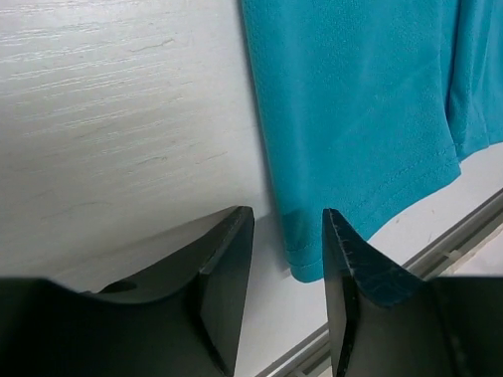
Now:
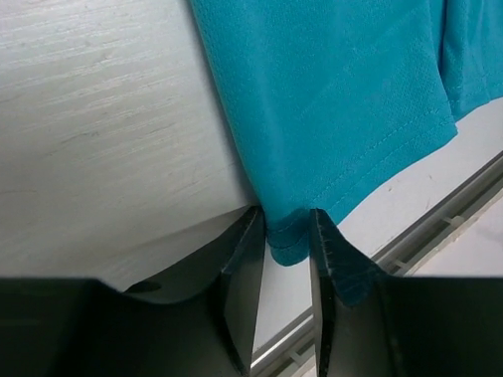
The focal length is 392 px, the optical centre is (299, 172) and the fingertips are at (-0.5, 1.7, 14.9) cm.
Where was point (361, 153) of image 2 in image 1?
[377, 187]
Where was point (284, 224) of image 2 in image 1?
[304, 243]
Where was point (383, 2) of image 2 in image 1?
[402, 57]
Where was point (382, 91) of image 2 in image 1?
[397, 132]
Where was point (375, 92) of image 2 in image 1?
[391, 133]
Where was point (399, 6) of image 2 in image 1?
[415, 61]
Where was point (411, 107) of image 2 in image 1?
[421, 149]
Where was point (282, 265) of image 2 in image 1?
[302, 281]
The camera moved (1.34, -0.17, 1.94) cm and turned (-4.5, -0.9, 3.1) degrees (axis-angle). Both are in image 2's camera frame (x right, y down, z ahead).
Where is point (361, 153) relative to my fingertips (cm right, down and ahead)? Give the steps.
Match in image 1: (377, 187)
Lens distortion: small
Corrected for the turn = (377, 187) rotated by (4.5, 0.9, -3.1) degrees = (383, 152)
Disparity in x = 383 - 361 = 22 px
Pixels from centre = 383 - 299 = 84 px
Depth = (focal length · move right - pixels from centre · move ahead) / disparity = (392 · 1.34 - 84 · 1.94) / 22 = (525.28 - 162.96) / 22 = 362.32 / 22 = 16.5 cm
Right of the camera = (x - centre x) · depth / focal length = (361 - 299) · 16.5 / 392 = 2.6 cm
Down from the camera = (y - centre y) · depth / focal length = (153 - 172) · 16.5 / 392 = -0.8 cm
Offset = (right, down, depth) - fingertips = (2.6, -0.8, 16.5) - (-0.5, 1.7, 14.9) = (3.1, -2.5, 1.6) cm
Between the fingers? no
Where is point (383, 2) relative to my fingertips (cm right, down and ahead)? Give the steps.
Match in image 1: (402, 57)
Lens distortion: small
Corrected for the turn = (402, 57) rotated by (4.5, 0.9, -3.1) degrees = (404, 16)
Disparity in x = 404 - 383 = 21 px
Pixels from centre = 404 - 299 = 105 px
Depth = (focal length · move right - pixels from centre · move ahead) / disparity = (392 · 1.34 - 105 · 1.94) / 21 = (525.28 - 203.7) / 21 = 321.58 / 21 = 15.3 cm
Right of the camera = (x - centre x) · depth / focal length = (383 - 299) · 15.3 / 392 = 3.3 cm
Down from the camera = (y - centre y) · depth / focal length = (2 - 172) · 15.3 / 392 = -6.6 cm
Offset = (right, down, depth) - fingertips = (3.3, -6.6, 15.3) - (-0.5, 1.7, 14.9) = (3.8, -8.3, 0.4) cm
Between the fingers? no
